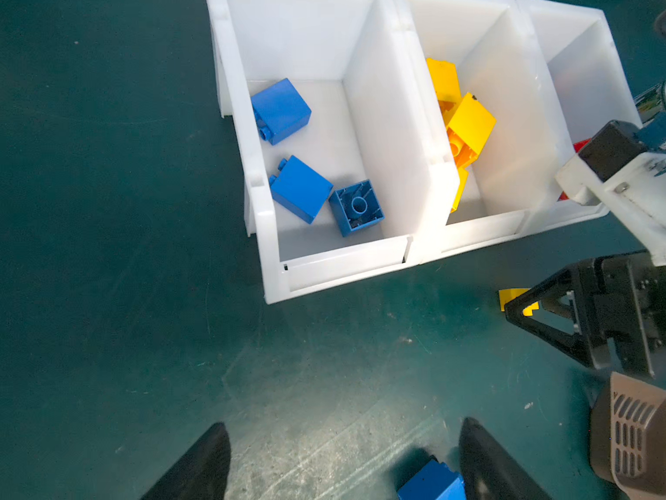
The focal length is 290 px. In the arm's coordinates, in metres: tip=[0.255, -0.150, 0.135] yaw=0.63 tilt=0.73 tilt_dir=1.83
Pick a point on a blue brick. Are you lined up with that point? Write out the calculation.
Blue brick: pixel (431, 482)
Where the gripper would land, going straight down: (286, 369)
Error right in the image: about 0.106 m
Error up in the image: about -0.076 m
Image right, in the arm's axes = (cos(yaw), sin(yaw)) = (cos(0.63), sin(0.63)) = (0.808, 0.589)
Image up, in the arm's axes = (-sin(yaw), cos(yaw)) = (-0.589, 0.808)
Move = error right * image right + error up * image up = 0.106 * (0.808, 0.589) + (-0.076) * (-0.589, 0.808) = (0.130, 0.001) m
New position = tip + move = (0.255, -0.150) + (0.130, 0.001) = (0.385, -0.149) m
Length of the move = sqrt(0.130^2 + 0.001^2) = 0.130 m
Lined up (within 0.02 m)? 0.130 >= 0.02, so no
